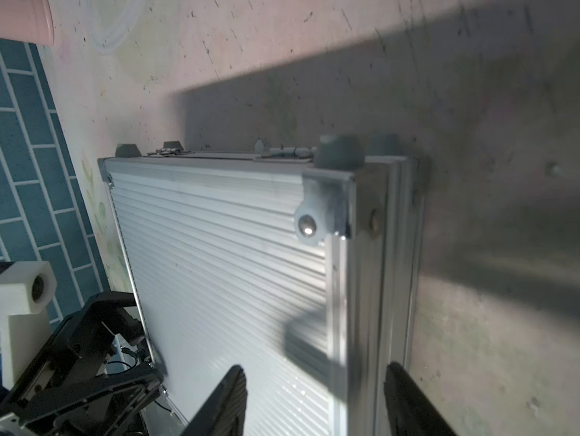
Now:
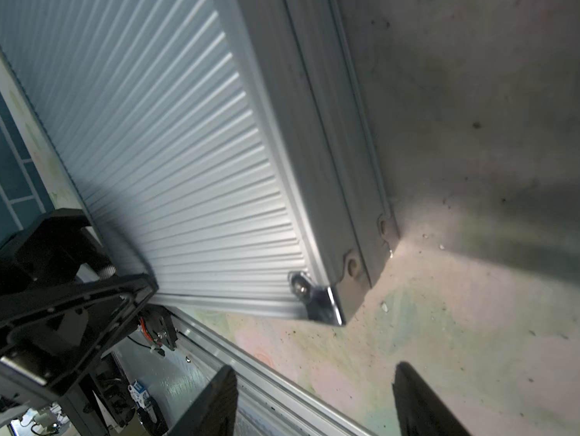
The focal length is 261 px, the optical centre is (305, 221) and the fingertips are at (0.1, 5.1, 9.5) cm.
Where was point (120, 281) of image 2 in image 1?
[136, 375]
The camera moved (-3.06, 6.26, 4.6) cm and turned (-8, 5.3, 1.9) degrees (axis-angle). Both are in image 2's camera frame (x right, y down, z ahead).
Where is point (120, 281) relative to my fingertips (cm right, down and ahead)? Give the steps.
Same point in image 1: (136, 375)
Lens distortion: small, but non-square pixels can throw off triangulation
Estimated depth ~ 15.9 cm
Right of the camera ~ -11.3 cm
Down from the camera ~ 3.4 cm
From the fingertips = (right, down, depth) - fingertips = (-11.3, 3.4, 15.9) - (0.1, 5.1, 9.5) = (-11.4, -1.7, 6.4) cm
Would closing now pinch that exact spot? no
